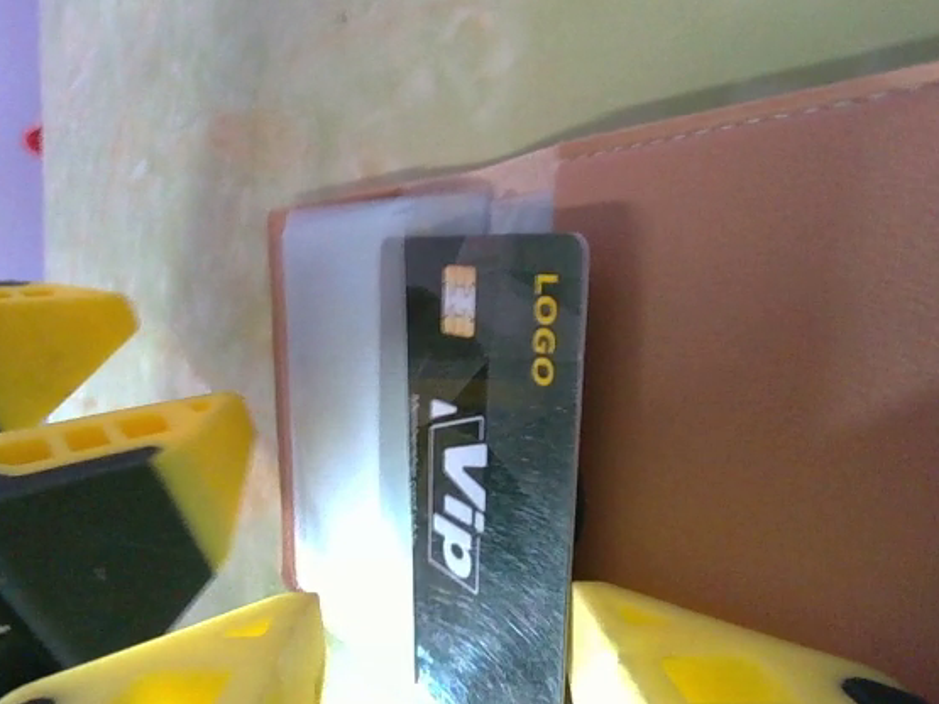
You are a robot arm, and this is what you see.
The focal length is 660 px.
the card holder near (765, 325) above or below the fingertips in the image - above
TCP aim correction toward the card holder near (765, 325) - 4.0 cm right / 4.2 cm up
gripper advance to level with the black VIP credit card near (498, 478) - 1.2 cm
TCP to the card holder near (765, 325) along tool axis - 0.7 cm
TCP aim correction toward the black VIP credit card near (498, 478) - 0.8 cm right / 1.5 cm up
